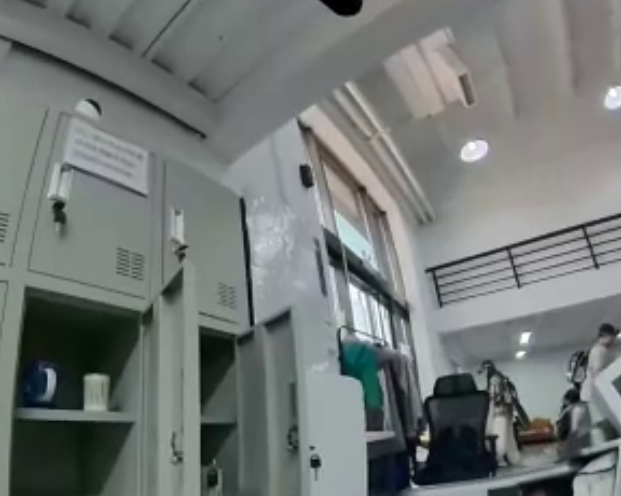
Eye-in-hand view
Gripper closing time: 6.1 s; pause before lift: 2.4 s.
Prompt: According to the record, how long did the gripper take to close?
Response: 6.1 s

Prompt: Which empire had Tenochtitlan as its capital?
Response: The Aztec Empire

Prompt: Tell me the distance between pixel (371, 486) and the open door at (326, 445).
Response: 117.5 centimetres

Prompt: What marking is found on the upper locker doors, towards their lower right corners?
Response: Rows of short ventilation slots

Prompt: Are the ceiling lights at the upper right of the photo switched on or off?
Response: The ceiling lights are switched on.

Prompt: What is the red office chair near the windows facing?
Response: The office chair is black, not red.

